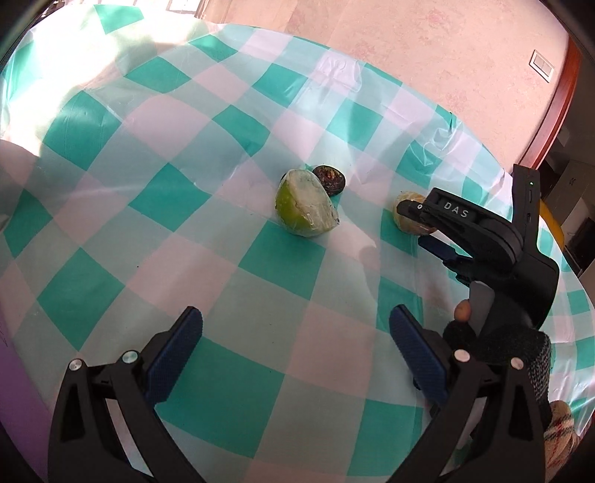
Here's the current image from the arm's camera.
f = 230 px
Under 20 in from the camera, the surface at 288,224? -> yes
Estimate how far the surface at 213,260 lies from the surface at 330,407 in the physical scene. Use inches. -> ~4.9 in
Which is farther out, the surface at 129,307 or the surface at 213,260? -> the surface at 213,260
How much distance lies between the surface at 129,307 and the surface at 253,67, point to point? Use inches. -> ~12.3 in
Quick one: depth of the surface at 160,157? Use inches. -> ~6.3 in
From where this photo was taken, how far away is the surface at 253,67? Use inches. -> ~9.5 in
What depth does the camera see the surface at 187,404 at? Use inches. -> ~3.4 in
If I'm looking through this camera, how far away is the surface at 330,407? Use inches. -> ~4.4 in
